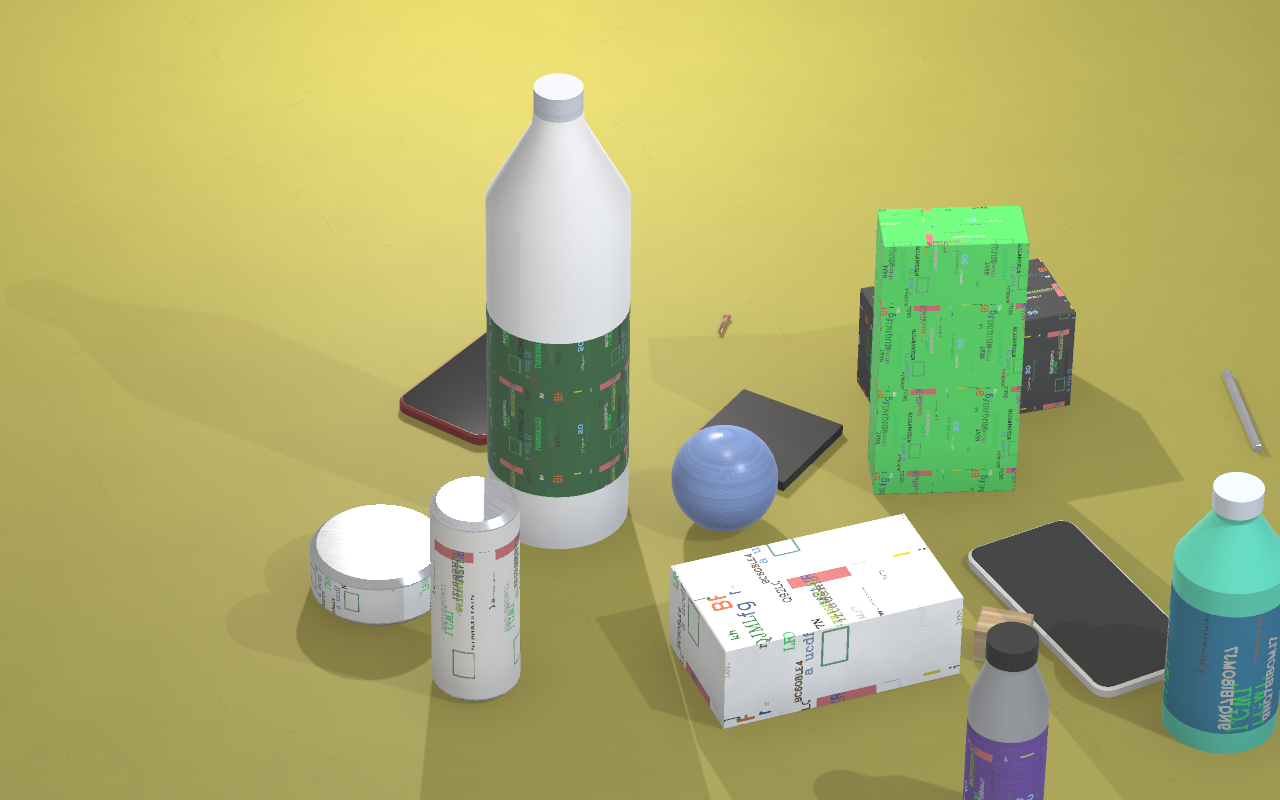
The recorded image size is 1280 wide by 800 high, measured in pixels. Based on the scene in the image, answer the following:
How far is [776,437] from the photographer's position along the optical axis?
11.698ft

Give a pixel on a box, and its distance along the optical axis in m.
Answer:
[947,349], 3.466 m

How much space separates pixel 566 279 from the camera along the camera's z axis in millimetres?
3362

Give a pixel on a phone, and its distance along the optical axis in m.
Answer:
(1078,605), 3.423 m

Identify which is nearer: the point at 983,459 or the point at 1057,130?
the point at 983,459

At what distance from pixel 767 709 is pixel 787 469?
245 mm

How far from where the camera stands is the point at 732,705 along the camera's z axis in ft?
10.910

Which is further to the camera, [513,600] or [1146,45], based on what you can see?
[1146,45]

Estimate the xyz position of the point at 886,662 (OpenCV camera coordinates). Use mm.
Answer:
(148, 157, 3352)

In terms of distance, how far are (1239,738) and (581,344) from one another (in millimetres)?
461

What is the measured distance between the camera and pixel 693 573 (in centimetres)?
336.1

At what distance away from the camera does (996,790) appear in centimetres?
321.1

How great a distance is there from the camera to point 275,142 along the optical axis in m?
3.856

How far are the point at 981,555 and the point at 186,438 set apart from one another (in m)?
0.517

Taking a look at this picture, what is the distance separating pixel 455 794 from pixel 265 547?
0.886ft

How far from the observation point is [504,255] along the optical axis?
11.050 ft

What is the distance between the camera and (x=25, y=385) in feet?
11.865

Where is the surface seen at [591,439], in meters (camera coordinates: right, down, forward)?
(-0.030, 0.024, 3.436)
